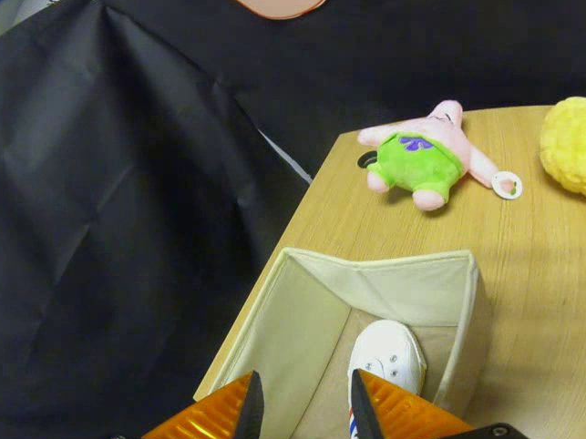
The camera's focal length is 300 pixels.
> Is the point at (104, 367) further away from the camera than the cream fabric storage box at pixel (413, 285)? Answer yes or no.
yes
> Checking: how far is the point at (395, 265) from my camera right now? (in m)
The depth is 0.227 m.
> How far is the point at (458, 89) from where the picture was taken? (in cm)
It's about 57.5 cm away.
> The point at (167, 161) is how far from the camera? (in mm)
It's roughly 838 mm from the lens.
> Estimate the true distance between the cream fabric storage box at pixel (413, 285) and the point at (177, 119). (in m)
Around 0.871 m, point to point.
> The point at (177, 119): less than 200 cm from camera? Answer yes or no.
yes
